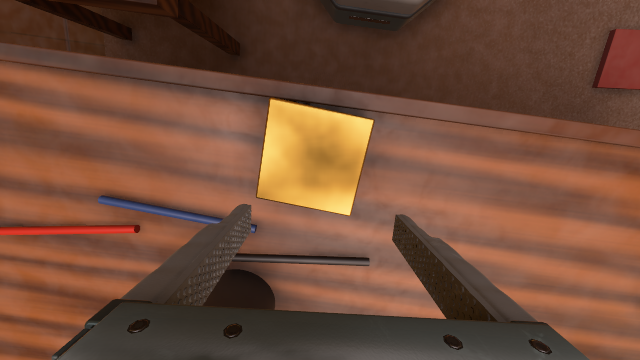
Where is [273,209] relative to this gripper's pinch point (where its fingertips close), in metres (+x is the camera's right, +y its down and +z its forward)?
(-0.057, -0.002, 0.078)

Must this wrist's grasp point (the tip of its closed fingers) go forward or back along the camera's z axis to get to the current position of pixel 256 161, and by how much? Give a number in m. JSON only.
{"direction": "forward", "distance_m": 0.063}

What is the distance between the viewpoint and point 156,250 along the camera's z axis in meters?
0.300

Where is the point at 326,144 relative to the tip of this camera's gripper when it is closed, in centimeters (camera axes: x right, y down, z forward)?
(0.3, -6.7, 0.1)

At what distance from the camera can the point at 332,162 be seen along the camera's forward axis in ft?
0.691

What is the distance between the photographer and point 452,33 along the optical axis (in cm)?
91.0

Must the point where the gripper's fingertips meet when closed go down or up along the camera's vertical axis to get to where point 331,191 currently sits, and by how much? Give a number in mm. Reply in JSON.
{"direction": "up", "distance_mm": 26}

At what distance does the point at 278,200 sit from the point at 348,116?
9.7cm

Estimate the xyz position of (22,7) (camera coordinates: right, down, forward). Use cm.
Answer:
(-114.0, -66.1, 92.4)

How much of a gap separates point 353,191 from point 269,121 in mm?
95

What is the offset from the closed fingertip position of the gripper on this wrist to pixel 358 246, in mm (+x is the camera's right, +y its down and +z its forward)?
(44, 45, 88)

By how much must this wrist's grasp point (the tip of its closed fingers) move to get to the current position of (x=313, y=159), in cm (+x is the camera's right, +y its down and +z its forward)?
(-0.8, -5.4, 0.5)

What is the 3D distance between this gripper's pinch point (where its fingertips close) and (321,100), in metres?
0.119

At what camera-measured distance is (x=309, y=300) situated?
1.035ft

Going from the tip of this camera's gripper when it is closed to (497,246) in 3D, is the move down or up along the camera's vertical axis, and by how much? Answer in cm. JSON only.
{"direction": "down", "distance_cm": 4.3}

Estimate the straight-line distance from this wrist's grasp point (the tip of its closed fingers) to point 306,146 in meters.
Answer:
0.067

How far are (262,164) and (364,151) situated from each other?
0.294 feet

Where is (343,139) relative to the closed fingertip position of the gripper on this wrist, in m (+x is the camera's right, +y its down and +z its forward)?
(0.017, -0.071, 0.000)

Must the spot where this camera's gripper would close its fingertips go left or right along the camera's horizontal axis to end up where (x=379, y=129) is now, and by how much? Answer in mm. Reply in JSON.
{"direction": "right", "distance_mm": 60}

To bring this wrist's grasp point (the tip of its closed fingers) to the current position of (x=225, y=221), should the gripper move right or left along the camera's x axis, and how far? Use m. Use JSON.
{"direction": "left", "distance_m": 0.065}
